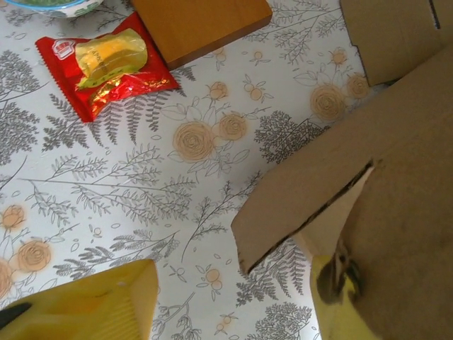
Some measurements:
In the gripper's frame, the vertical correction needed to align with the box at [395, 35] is 7.5 centimetres up.
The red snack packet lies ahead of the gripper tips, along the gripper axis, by 18.2 centimetres.
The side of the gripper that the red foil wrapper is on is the left.
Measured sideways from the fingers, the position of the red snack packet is 12.2 centimetres to the left.
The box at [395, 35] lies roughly 34.1 centimetres from the fingertips.
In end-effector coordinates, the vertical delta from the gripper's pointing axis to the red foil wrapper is 2.1 centimetres up.
